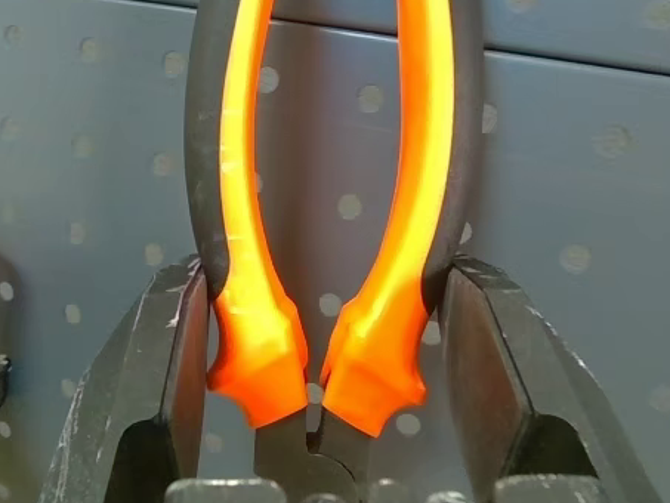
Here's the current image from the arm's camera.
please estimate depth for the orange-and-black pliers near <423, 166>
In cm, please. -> 12.5 cm
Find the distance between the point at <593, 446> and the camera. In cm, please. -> 8.7 cm
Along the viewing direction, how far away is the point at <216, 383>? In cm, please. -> 12.3 cm
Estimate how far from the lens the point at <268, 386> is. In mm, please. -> 123 mm
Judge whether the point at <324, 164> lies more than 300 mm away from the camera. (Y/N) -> N
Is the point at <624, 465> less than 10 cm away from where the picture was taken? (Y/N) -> Y
